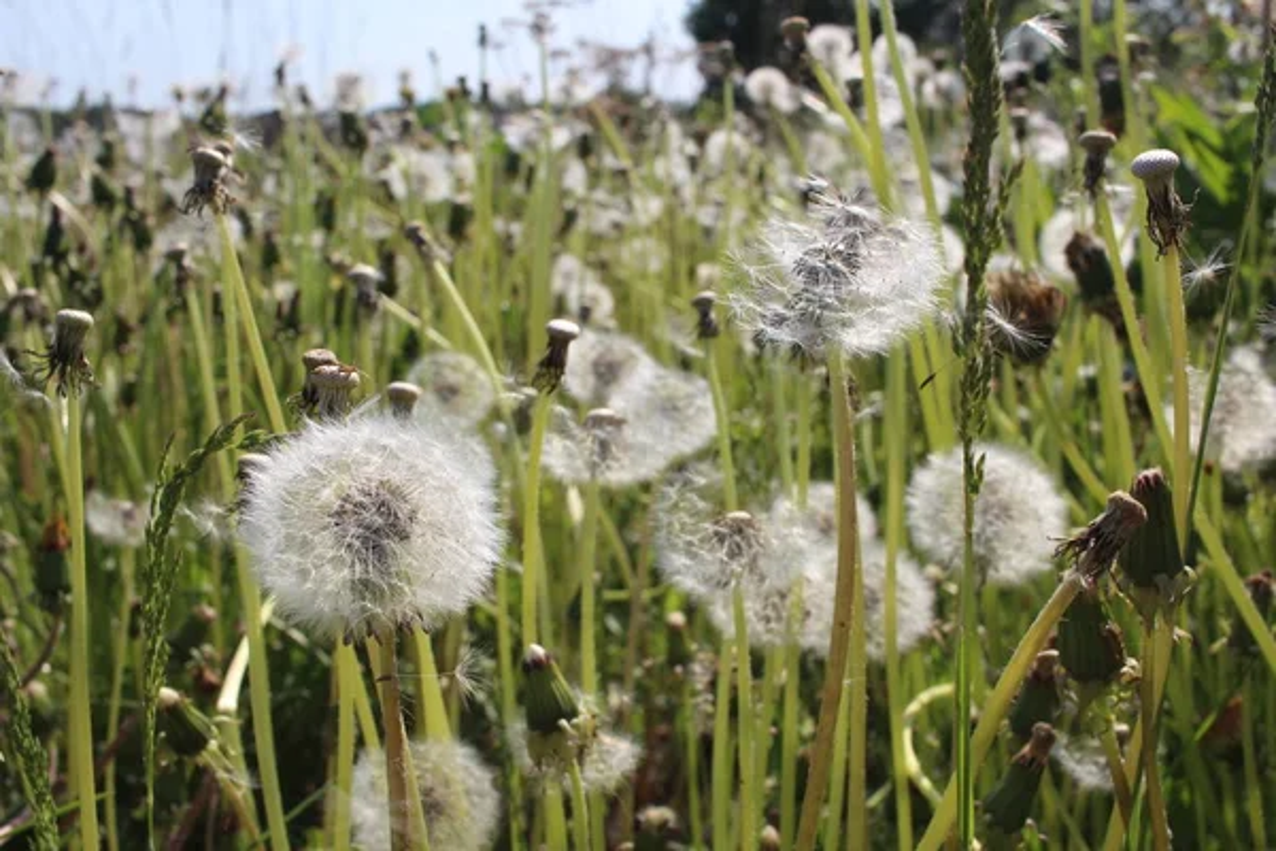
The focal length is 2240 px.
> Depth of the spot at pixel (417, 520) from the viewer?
Roughly 0.408 meters.
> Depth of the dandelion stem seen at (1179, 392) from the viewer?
Roughly 0.409 meters.
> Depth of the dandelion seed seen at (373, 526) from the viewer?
Roughly 0.403 meters.
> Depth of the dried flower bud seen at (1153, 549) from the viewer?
Roughly 0.396 meters.
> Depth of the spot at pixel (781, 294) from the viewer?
Roughly 0.441 meters.
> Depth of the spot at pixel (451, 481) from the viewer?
Roughly 0.418 meters.
